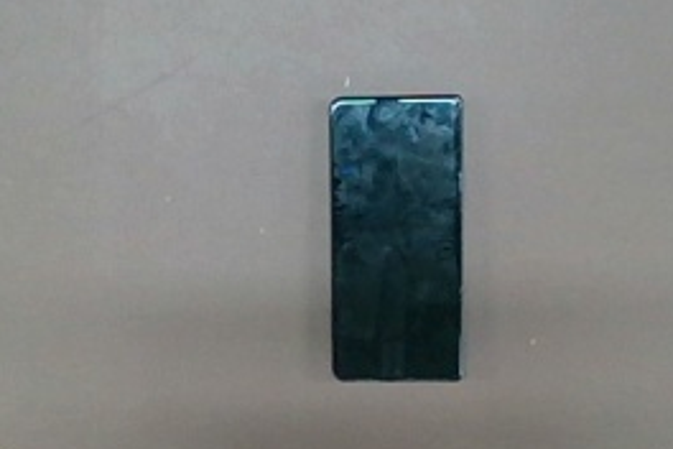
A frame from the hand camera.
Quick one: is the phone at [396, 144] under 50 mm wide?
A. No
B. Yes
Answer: A.
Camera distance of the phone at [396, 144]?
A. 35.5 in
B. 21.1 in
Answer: B.
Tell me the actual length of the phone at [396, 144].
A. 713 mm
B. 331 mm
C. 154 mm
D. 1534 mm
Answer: C.
